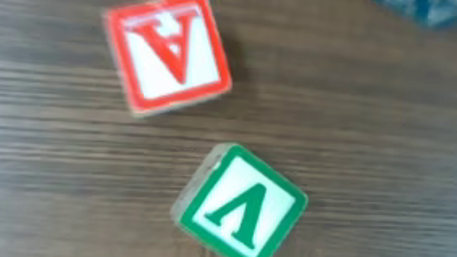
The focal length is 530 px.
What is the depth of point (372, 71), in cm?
19.6
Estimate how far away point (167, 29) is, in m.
0.15
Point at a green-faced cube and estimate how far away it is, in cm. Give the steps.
Position in the image: (238, 209)
Opposite edges: (210, 246), (268, 167)
Size in pixels = √((268 - 210)² + (246 - 167)²) = 98 px
Physical size ≈ 2.9 cm
Depth = focal length · physical size / size in pixels = 530 · 2.9 / 98 = 15.7 cm
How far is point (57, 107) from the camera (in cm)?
17.4
